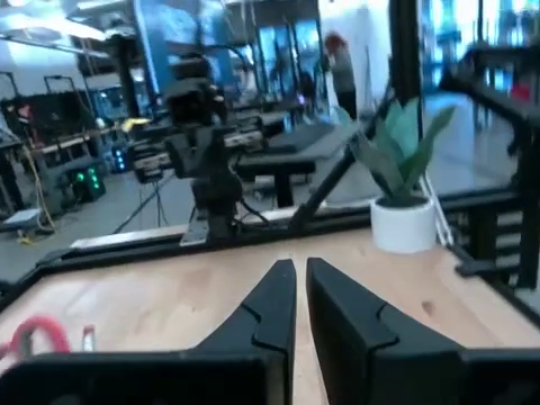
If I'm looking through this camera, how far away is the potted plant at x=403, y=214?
21.4 in
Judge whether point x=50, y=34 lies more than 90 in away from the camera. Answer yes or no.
Yes
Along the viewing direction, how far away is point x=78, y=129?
168.6 in
